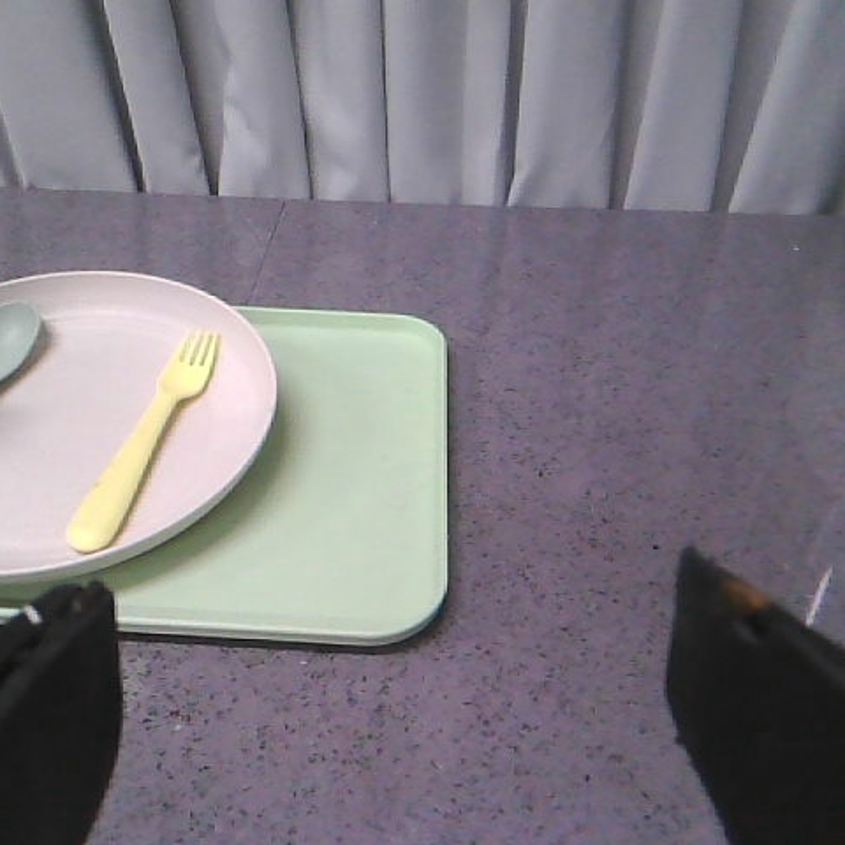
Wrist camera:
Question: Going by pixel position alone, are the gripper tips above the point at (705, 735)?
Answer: Yes.

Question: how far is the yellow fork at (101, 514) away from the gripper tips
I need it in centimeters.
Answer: About 32.9 centimetres from the yellow fork.

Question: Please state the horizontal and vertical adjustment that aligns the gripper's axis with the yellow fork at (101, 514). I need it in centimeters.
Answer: You'd move 13.5 centimetres left and 12.6 centimetres down.

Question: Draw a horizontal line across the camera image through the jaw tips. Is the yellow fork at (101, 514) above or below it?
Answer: The yellow fork at (101, 514) appears above the jaw tips in the camera image.

